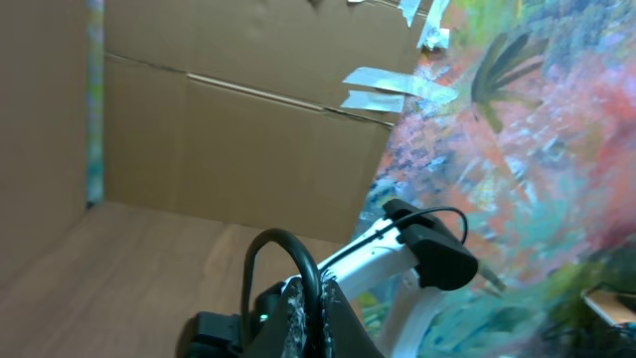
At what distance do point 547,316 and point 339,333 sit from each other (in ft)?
5.711

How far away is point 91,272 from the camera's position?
29.55 inches

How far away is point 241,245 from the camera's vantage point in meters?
0.985

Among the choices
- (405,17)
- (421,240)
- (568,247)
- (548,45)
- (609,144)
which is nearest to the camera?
(421,240)

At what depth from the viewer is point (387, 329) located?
1.683 feet

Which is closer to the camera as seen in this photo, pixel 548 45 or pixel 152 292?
pixel 152 292

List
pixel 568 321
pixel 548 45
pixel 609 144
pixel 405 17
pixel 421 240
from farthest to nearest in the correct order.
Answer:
pixel 568 321
pixel 609 144
pixel 548 45
pixel 405 17
pixel 421 240

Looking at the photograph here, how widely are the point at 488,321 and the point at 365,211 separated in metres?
0.810

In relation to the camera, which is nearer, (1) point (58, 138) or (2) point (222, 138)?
(1) point (58, 138)

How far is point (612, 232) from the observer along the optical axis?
1204mm

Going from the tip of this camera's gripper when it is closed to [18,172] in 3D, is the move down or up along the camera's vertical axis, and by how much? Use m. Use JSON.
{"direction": "up", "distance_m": 0.048}

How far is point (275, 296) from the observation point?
0.450 metres

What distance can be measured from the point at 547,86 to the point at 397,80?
462 millimetres

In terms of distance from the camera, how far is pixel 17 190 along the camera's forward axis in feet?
2.141

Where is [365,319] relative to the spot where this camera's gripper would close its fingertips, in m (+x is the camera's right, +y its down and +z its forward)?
(0.190, 0.542, 1.227)

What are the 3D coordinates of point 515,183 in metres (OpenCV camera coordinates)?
(0.665, 0.014, 1.088)

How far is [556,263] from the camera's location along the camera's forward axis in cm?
125.5

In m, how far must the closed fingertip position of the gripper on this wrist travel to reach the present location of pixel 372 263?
0.327

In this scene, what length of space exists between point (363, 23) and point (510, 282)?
3.737ft

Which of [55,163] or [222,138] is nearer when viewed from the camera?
[55,163]

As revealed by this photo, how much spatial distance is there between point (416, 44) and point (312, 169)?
45.9 cm

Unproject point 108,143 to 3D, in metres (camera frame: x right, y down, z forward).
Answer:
(-0.612, -0.104, 0.933)

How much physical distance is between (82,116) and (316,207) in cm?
69.5

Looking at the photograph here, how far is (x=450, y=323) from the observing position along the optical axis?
1.362 metres

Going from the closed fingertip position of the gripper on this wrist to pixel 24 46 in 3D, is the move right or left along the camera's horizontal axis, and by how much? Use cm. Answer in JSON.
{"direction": "left", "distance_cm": 54.7}

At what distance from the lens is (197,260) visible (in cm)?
87.5

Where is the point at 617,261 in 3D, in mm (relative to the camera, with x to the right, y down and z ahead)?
(1179, 322, 1264)
